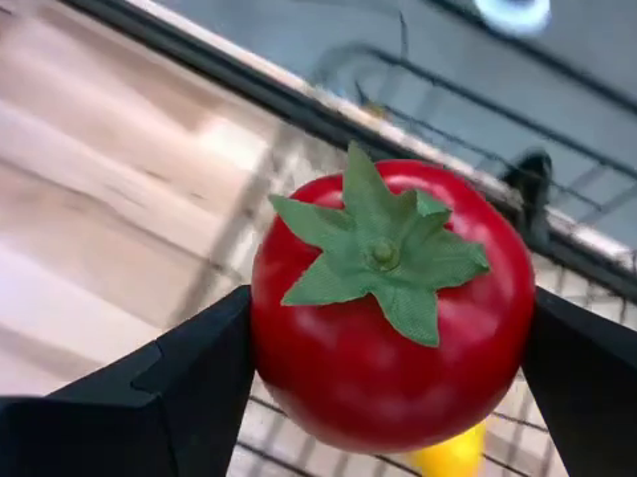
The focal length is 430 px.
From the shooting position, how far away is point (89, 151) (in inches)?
13.34

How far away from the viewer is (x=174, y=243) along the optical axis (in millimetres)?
322

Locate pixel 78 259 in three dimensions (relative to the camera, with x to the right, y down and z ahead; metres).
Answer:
(-0.167, 0.014, 0.316)

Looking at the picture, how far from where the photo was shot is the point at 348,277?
8.0cm

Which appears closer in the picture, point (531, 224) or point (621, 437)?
point (621, 437)

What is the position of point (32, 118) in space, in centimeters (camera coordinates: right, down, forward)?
(-21.6, -9.1, 34.4)

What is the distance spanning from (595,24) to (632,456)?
191.3 centimetres

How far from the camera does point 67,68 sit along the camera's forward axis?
0.36 meters

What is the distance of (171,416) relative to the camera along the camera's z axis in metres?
0.07

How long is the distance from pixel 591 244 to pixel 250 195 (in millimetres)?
274

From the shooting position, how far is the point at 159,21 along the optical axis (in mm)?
356

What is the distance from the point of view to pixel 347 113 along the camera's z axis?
349 millimetres

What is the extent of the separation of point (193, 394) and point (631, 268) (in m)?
0.36

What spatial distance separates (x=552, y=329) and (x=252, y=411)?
0.809 ft

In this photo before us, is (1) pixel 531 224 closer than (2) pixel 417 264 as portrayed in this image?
No

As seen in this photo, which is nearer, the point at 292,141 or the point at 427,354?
the point at 427,354

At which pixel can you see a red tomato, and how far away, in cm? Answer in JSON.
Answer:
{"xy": [390, 312], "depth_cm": 7.6}

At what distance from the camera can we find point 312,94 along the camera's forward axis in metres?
0.35
